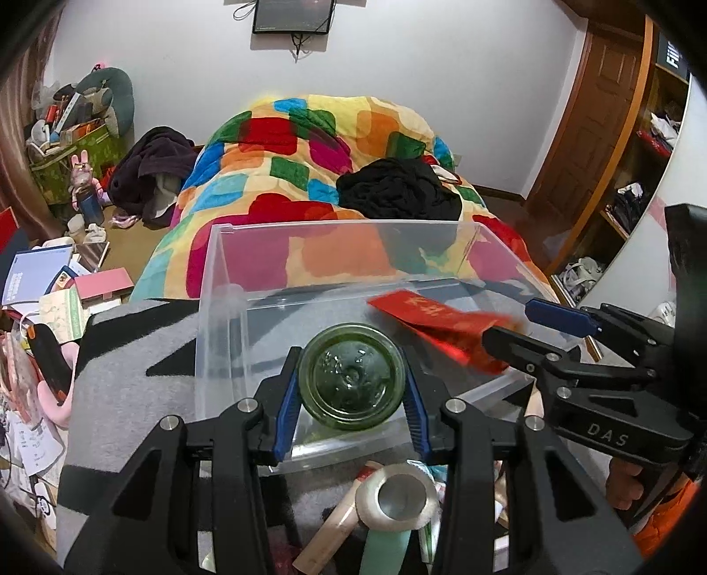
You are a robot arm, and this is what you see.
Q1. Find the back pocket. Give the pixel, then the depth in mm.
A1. I can't spot any back pocket.

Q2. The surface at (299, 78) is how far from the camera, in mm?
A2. approx. 1169 millimeters

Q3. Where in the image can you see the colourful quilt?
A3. (309, 146)

